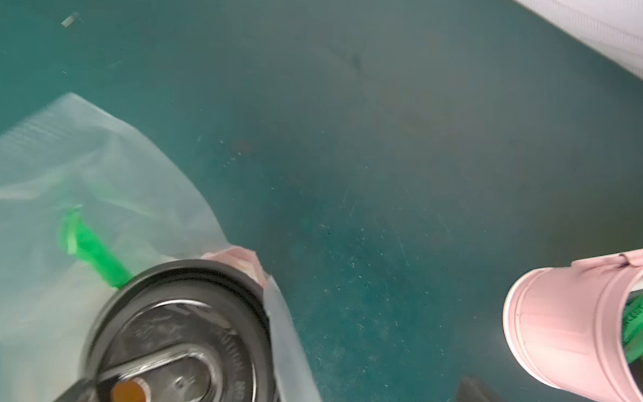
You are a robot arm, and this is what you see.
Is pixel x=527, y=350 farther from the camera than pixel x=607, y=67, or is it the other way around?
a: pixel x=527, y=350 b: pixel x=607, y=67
b
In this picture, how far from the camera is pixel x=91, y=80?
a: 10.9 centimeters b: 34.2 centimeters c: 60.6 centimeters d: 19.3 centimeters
b
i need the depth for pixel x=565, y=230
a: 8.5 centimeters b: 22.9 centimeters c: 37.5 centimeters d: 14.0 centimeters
c
